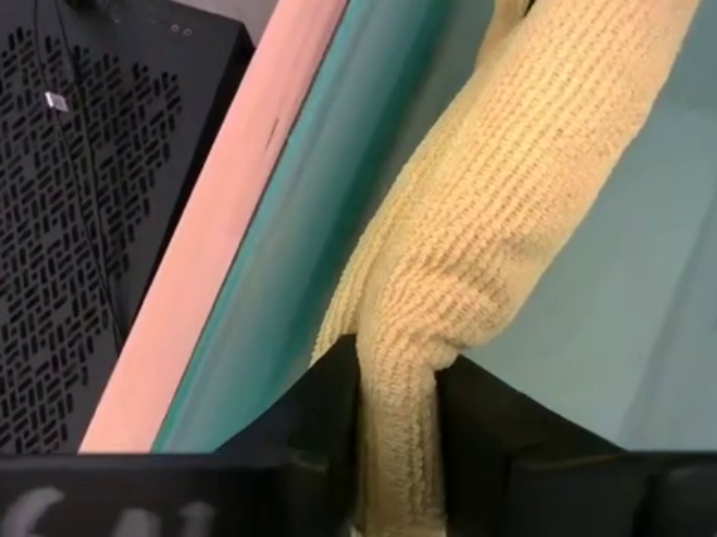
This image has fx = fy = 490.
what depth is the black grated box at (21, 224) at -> 380 mm
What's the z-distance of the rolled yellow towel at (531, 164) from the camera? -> 87 mm
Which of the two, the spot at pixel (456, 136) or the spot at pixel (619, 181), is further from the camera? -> the spot at pixel (619, 181)
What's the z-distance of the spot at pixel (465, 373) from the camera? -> 84 mm
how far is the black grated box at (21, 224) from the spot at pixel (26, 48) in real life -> 153 mm
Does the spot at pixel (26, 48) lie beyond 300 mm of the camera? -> yep
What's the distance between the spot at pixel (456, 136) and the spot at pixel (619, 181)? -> 75 mm
